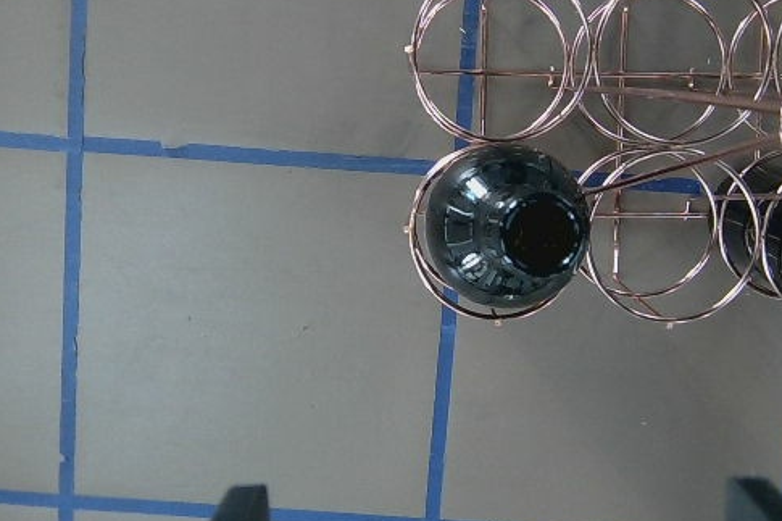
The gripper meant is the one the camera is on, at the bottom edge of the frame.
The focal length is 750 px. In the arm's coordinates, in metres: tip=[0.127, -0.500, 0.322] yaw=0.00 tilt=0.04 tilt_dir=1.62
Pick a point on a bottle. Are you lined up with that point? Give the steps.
Bottle: at (507, 212)
Spot straight below the gripper: (459, 284)
Error right in the image ≈ 0.010 m
Error up in the image ≈ 0.058 m
Image right, in the arm's axes = (cos(yaw), sin(yaw)) = (cos(0.00), sin(0.00)) = (1.000, 0.000)
Image up, in the arm's axes = (-sin(yaw), cos(yaw)) = (0.000, 1.000)
Move = error right × image right + error up × image up = 0.010 × (1.000, 0.000) + 0.058 × (0.000, 1.000) = (0.010, 0.058) m
Goal = tip + move = (0.127, -0.500) + (0.010, 0.058) = (0.137, -0.442) m
Distance to move = √(0.010² + 0.058²) = 0.059 m
Lined up (within 0.02 m)? 0.059 ≥ 0.02, so no
